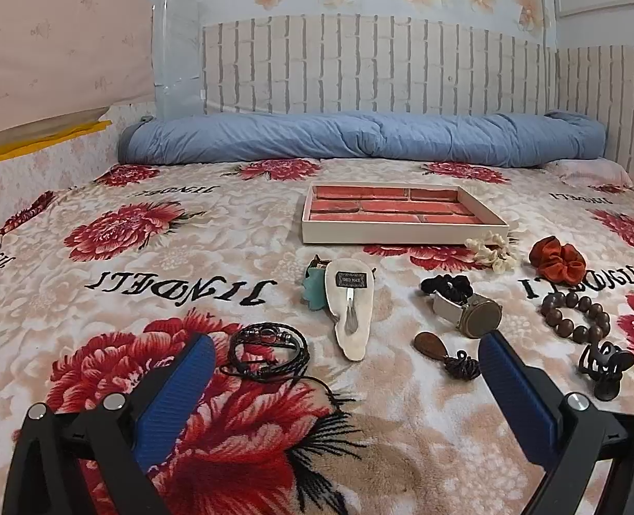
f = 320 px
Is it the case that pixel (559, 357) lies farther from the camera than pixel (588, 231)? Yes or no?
no
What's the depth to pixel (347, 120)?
That's 41.1 in.
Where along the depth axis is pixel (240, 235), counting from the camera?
It's 19.8 in away.
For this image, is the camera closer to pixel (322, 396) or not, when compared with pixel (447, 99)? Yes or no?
yes
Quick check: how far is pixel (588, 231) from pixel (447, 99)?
About 42.2 in apart.
